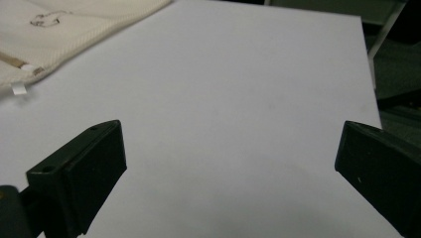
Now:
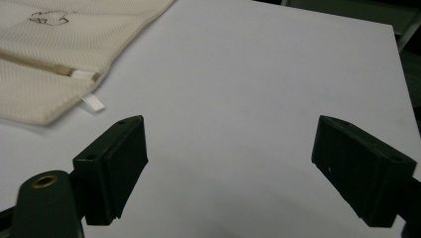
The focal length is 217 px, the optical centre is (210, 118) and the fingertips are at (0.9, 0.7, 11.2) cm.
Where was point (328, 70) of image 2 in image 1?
[298, 64]
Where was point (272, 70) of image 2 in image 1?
[244, 67]
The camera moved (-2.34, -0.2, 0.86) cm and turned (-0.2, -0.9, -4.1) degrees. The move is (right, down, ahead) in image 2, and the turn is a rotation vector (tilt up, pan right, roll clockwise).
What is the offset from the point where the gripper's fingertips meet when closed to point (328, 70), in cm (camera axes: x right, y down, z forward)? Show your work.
Same point in image 1: (298, 64)
Lens distortion: small
Without the rotation = (298, 64) rotated by (0.2, 0.9, 4.1) degrees = (306, 69)
Disparity in x = 306 - 328 = -22 px
Pixels from centre = 306 - 210 = 96 px
Depth = (focal length * move right - pixels from centre * move ahead) / disparity = (217 * (-2.34) - 96 * 0.86) / (-22) = (-507.78 - 82.56) / (-22) = -590.34 / (-22) = 26.8 cm
Right of the camera ≈ 14.7 cm
Down from the camera ≈ -6.0 cm
From the fingertips = (right, down, depth) - fingertips = (14.7, -6.0, 26.8) - (0.9, 0.7, 11.2) = (13.8, -6.7, 15.6) cm
Would closing now pinch that exact spot? no
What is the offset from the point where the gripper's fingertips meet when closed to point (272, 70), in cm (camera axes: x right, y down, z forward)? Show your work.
Same point in image 1: (244, 67)
Lens distortion: small
Without the rotation = (244, 67) rotated by (0.2, 0.9, 4.1) degrees = (251, 69)
Disparity in x = 251 - 272 = -21 px
Pixels from centre = 251 - 210 = 41 px
Depth = (focal length * move right - pixels from centre * move ahead) / disparity = (217 * (-2.34) - 41 * 0.86) / (-21) = (-507.78 - 35.26) / (-21) = -543.04 / (-21) = 25.9 cm
Right of the camera = (x - centre x) * depth / focal length = (272 - 210) * 25.9 / 217 = 7.4 cm
Down from the camera = (y - centre y) * depth / focal length = (70 - 118) * 25.9 / 217 = -5.7 cm
From the fingertips = (right, down, depth) - fingertips = (7.4, -5.7, 25.9) - (0.9, 0.7, 11.2) = (6.5, -6.4, 14.7) cm
Would closing now pinch that exact spot? no
